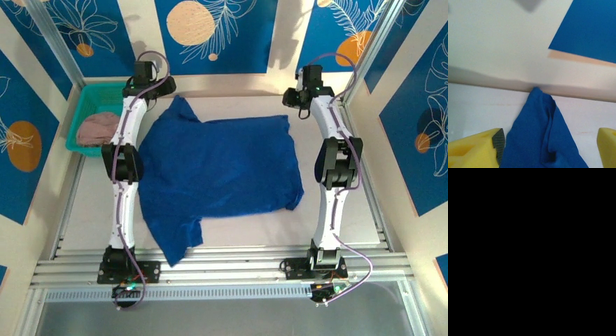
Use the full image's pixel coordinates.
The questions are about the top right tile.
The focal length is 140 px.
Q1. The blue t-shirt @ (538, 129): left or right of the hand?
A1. Left.

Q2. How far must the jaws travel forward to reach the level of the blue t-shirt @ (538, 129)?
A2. 11.0 cm.

